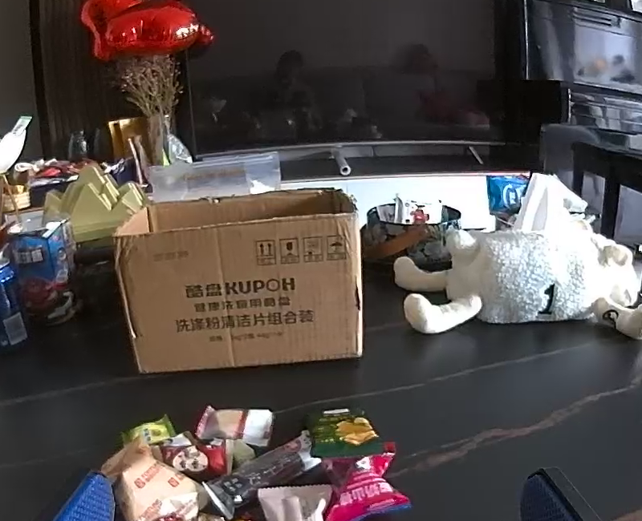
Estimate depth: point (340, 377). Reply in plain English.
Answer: In this image, the depth of point (340, 377) is roughly 18.5 inches.
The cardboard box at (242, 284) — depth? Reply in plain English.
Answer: Measured from the camera, the cardboard box at (242, 284) is 18.1 inches away.
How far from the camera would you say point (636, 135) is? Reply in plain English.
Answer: From the viewpoint of this photo, point (636, 135) is 60.1 inches away.
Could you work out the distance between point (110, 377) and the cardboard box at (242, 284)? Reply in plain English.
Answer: The real-world distance between point (110, 377) and the cardboard box at (242, 284) is approximately 7.2 inches.
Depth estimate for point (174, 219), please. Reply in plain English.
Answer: From where the picture was taken, point (174, 219) is about 22.7 inches away.
